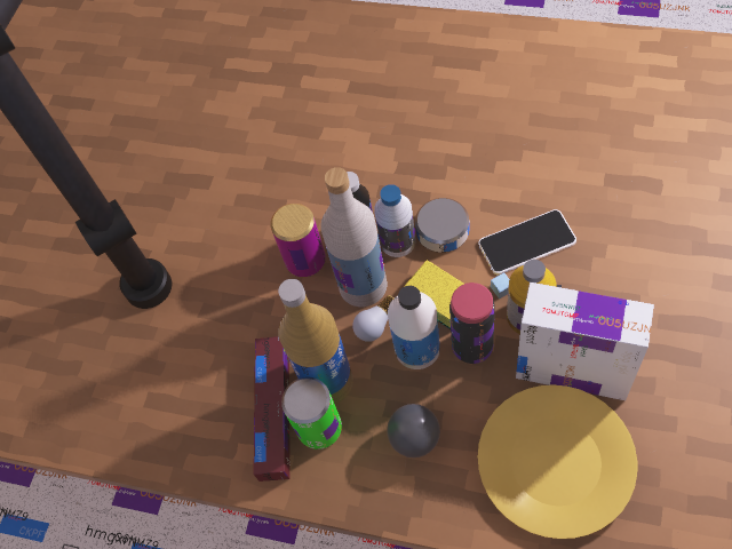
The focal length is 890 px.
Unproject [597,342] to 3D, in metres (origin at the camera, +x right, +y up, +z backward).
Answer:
(0.291, -0.086, -1.122)

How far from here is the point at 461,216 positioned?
1.396m

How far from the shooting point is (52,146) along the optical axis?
1.101 m

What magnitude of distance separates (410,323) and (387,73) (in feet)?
1.892

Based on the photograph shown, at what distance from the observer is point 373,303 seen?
1.379 m

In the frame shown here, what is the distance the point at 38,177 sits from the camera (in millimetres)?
1570

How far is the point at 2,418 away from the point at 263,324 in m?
0.420

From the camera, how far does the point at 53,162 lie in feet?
3.673

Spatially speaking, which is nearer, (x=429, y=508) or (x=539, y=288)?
(x=539, y=288)

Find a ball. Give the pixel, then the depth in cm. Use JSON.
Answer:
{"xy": [413, 430], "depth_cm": 120.4}

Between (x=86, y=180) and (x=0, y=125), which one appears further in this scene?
(x=0, y=125)

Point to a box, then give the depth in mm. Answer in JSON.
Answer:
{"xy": [270, 411], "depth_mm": 1276}

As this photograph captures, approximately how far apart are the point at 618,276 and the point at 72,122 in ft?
3.261

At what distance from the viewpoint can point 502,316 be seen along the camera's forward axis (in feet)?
4.421

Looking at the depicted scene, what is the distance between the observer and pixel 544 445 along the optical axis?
1.244 metres

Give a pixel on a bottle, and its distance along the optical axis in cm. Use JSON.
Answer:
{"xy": [313, 341], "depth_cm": 113.5}

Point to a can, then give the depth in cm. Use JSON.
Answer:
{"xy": [311, 413], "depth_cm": 117.9}

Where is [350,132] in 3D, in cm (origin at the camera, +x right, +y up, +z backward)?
(-2.7, 24.6, -154.2)

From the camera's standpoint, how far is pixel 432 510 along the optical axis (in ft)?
4.012

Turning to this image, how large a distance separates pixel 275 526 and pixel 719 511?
1236mm

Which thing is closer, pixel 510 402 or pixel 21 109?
pixel 21 109
